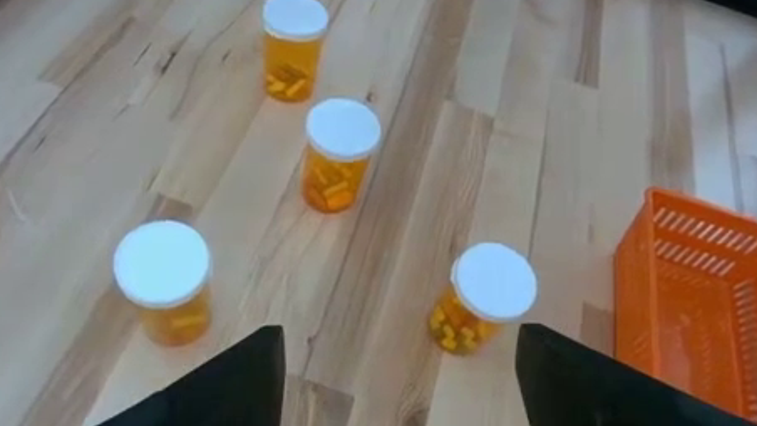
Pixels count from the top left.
Q1. A cursor meant for the white cap at column 161, row 264 was placed on the pill bottle at column 489, row 297 by mistake. Which direction, as seen in this photo, corrects it: left or right?
A1. left

Q2. To make the white cap at column 161, row 264 bump the pill bottle at column 489, row 297 by a sideways shove, should the shove go leftward or rightward, as the camera sees it?
A2. rightward

Q3. Because of the orange basket at column 719, row 332, which side of the frame is the safe lane, right or left?
A3. left

